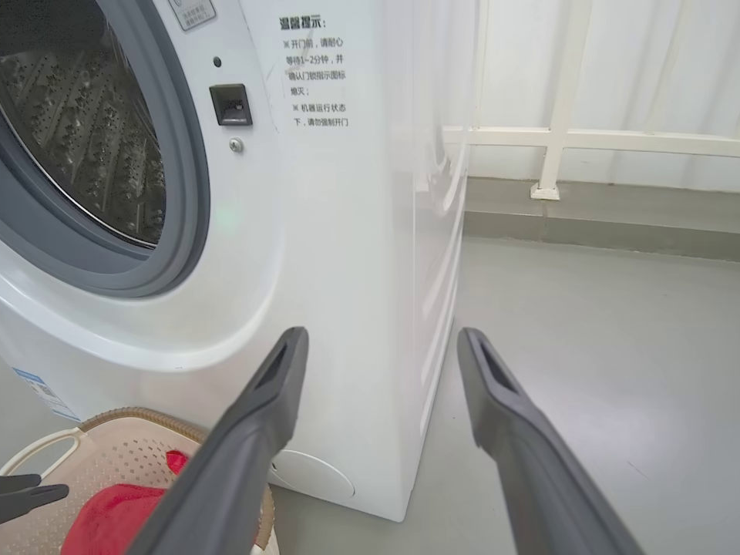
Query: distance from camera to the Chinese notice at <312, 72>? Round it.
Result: About 16 centimeters
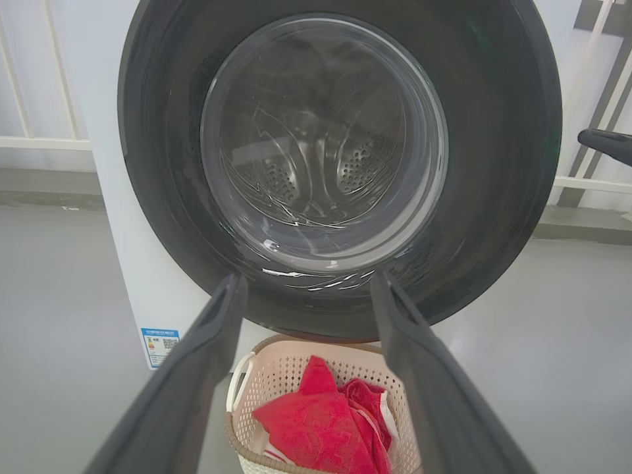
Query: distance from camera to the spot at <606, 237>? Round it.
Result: About 133 centimeters
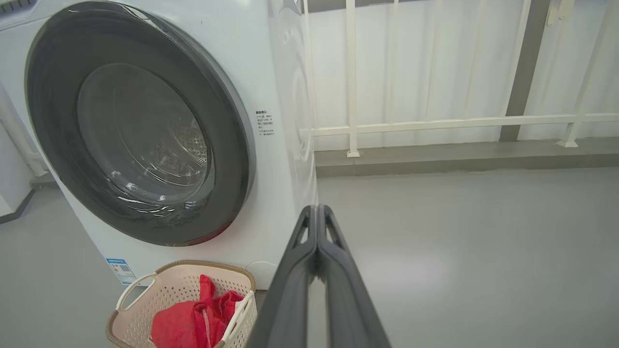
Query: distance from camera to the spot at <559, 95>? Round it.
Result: About 108 centimeters
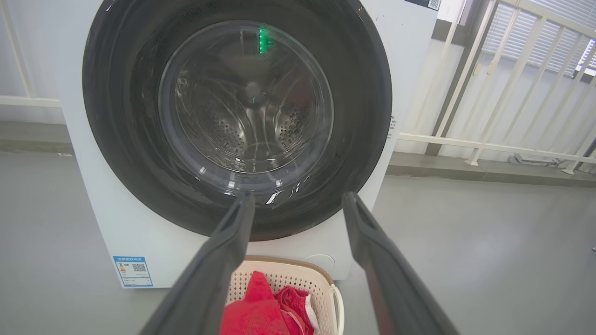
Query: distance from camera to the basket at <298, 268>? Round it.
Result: About 52 centimeters
